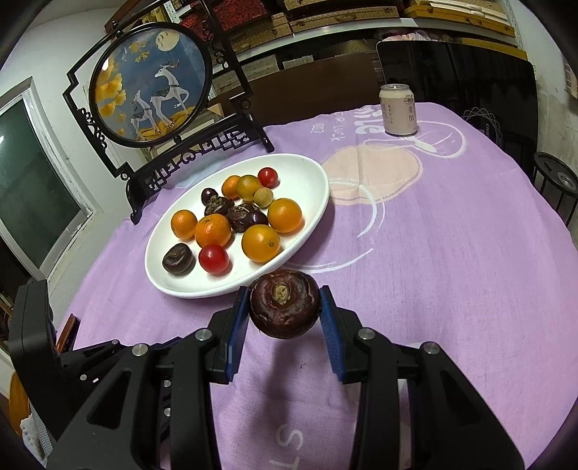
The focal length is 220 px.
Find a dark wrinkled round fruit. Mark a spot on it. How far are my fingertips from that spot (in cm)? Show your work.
Where the fingertips would meet: at (287, 297), depth ≈ 12.9 cm
Dark wrinkled round fruit: at (284, 309), depth ≈ 10.6 cm
Ahead = object depth − fingertip depth = 10.6 − 12.9 = -2.3 cm
Right of the fingertips ≈ -0.2 cm
Down from the fingertips ≈ 0.0 cm
Distance = √(ahead² + right² + down²) = √((-2.3)² + (-0.2)² + 0.0²) = 2.3 cm
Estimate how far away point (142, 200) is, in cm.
50.4
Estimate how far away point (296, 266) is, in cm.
21.1
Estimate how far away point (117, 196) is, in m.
1.11
